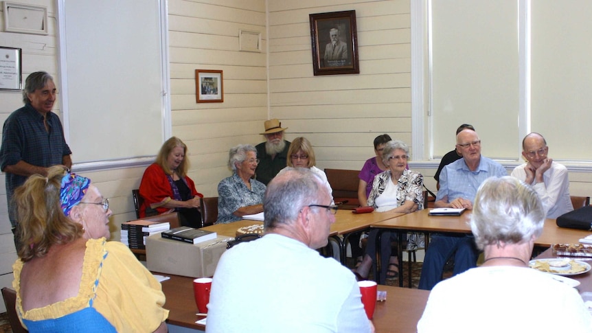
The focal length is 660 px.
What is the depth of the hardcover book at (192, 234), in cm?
326.6
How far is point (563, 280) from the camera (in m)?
2.705
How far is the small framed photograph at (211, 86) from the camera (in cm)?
675.4
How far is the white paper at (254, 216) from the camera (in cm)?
481.1
